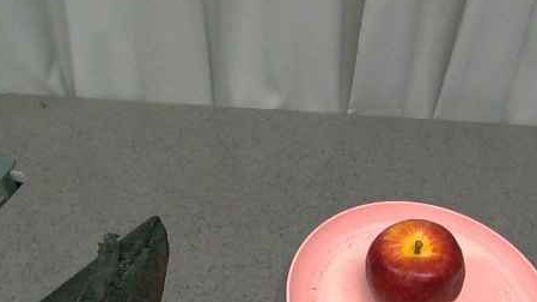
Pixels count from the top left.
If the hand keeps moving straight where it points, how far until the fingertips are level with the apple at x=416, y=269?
Roughly 190 millimeters.

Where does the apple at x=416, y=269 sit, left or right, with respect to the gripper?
Right.

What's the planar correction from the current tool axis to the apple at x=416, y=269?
66 millimeters right, 198 millimeters down.

